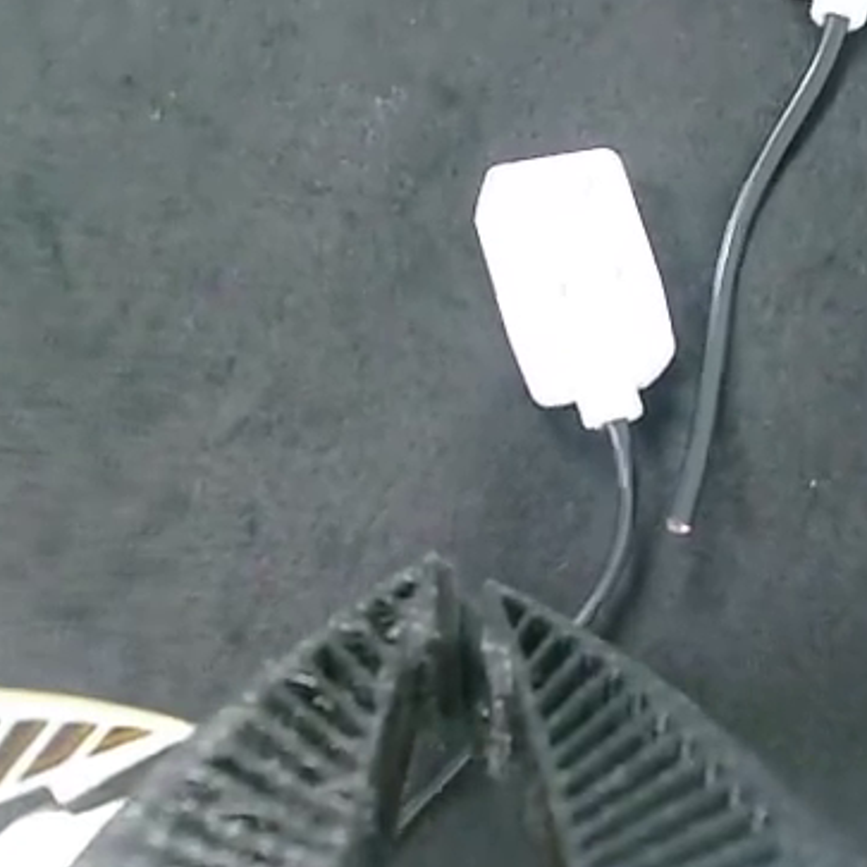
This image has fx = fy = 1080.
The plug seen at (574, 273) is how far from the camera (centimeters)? About 20.4 cm from the camera.
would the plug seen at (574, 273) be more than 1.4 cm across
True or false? True.
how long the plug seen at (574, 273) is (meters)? That's around 0.052 m.
